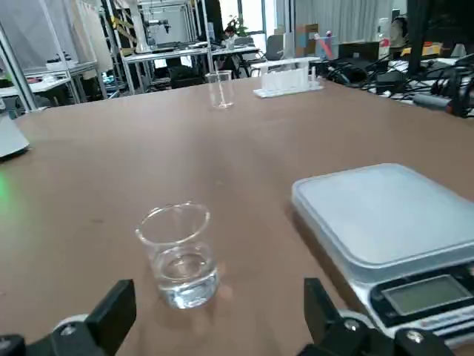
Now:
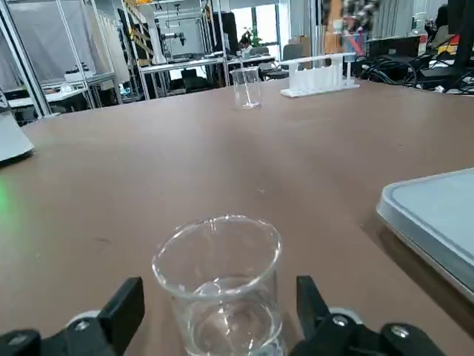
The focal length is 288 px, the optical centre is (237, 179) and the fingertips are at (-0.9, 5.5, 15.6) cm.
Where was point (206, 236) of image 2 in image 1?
[172, 215]
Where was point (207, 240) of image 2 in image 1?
[173, 218]
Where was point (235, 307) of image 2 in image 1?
[189, 261]
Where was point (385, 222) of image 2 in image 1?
[293, 208]
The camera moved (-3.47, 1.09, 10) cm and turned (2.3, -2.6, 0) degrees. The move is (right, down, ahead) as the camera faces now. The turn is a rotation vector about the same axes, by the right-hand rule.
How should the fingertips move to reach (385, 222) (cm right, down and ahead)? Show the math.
In image 1: (293, 208)
Lens distortion: small
Without the rotation = (293, 208) rotated by (-2.3, 2.6, 0) degrees = (307, 220)
Parallax in x = 307 - 385 = -78 px
Pixels from centre = 307 - 237 = 70 px
Depth = (focal length * move right - pixels from centre * move ahead) / parallax = (288 * (-3.47) - 70 * 10) / (-78) = (-999.36 - 700) / (-78) = -1699.36 / (-78) = 21.8 cm
Right of the camera = (x - centre x) * depth / focal length = (385 - 237) * 21.8 / 288 = 11.2 cm
Down from the camera = (y - centre y) * depth / focal length = (222 - 179) * 21.8 / 288 = 3.3 cm
Offset = (right, down, depth) - fingertips = (11.2, 3.3, 21.8) - (-0.9, 5.5, 15.6) = (12.1, -2.2, 6.2) cm
Between the fingers? no
